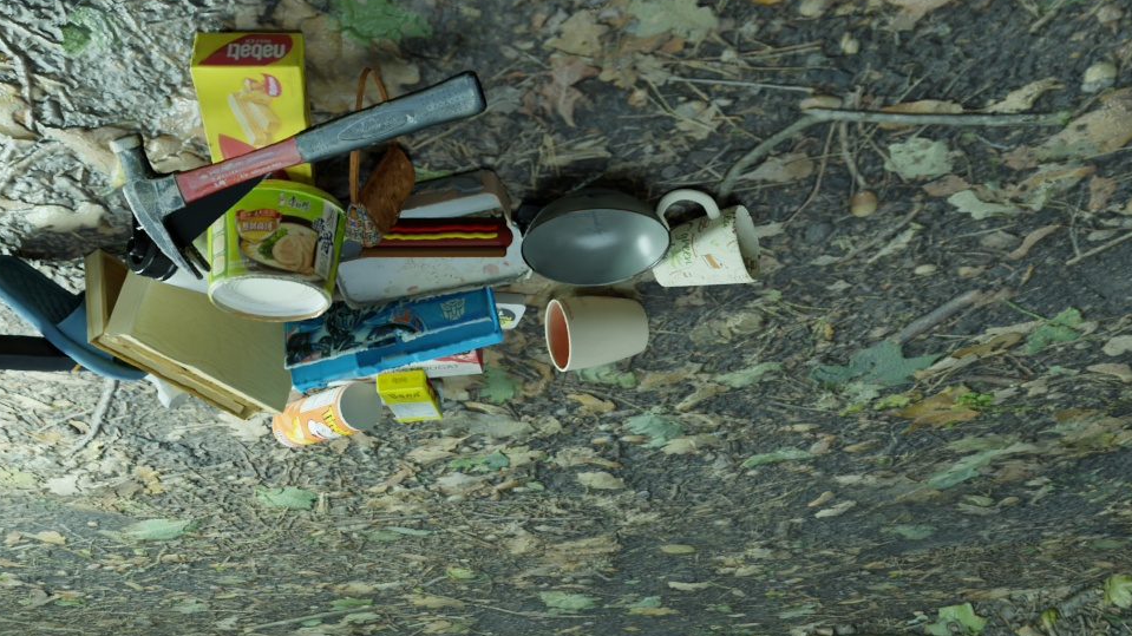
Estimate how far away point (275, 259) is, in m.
1.00
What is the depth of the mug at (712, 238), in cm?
113.2
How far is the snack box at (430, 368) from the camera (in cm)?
138.0
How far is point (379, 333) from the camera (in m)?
1.18
